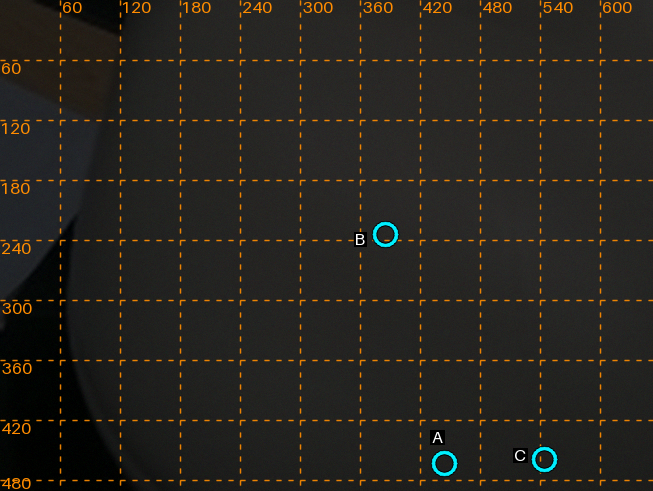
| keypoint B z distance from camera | 6.0 cm. |
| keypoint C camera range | 5.7 cm. |
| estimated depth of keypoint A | 5.7 cm. |
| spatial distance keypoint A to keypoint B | 1.7 cm. |
